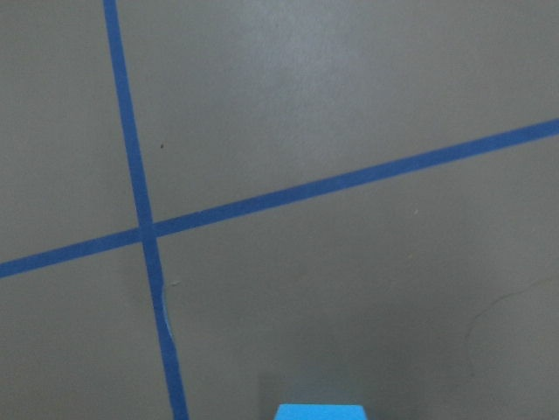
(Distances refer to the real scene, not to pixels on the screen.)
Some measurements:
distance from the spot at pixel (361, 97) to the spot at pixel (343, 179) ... 5.8 centimeters
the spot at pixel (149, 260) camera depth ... 26.7 centimeters
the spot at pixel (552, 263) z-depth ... 24.0 centimeters
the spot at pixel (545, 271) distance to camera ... 24.0 centimeters
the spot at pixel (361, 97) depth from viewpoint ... 27.1 centimeters
